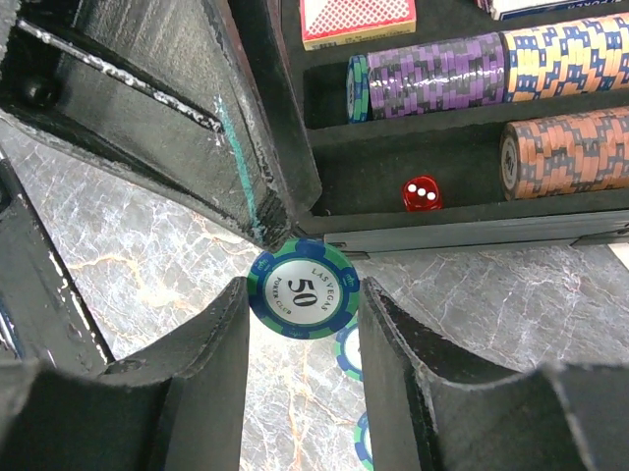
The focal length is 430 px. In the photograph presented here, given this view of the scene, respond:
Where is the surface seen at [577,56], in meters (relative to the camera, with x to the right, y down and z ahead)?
(0.126, -0.086, 0.203)

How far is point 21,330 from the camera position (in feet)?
1.094

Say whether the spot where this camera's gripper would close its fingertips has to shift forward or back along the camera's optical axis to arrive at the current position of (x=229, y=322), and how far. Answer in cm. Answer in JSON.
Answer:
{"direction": "back", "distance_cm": 4.9}

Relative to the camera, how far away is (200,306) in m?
0.300

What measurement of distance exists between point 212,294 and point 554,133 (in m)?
0.228

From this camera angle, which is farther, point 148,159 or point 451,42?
point 451,42

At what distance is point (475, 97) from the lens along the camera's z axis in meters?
0.217

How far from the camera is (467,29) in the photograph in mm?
234

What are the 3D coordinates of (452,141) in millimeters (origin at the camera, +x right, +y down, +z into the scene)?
(76, -51, 233)

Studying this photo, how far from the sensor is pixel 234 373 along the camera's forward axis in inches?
3.94

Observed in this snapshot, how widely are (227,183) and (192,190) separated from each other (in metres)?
0.010

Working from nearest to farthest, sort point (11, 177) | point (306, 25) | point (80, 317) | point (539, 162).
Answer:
point (539, 162) → point (306, 25) → point (80, 317) → point (11, 177)

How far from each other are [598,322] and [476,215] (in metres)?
0.100

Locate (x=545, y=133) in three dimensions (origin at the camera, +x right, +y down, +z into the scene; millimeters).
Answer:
(106, -47, 195)

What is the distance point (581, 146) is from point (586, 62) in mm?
46

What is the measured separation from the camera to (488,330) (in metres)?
0.247

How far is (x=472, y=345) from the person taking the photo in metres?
0.248

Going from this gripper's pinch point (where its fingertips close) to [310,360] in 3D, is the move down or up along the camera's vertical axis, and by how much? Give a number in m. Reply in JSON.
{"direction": "down", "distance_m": 0.062}

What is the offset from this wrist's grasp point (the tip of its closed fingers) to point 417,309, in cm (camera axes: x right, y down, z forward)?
(6.6, 2.8, 11.1)

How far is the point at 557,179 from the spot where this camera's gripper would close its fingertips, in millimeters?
132

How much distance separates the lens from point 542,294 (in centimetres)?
24.5

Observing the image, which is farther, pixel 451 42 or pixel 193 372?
pixel 451 42

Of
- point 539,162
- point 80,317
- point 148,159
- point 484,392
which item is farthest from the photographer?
point 80,317

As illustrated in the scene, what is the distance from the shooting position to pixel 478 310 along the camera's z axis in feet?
0.826

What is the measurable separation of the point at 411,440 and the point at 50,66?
11.6 centimetres

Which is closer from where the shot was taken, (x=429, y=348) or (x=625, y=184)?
(x=429, y=348)
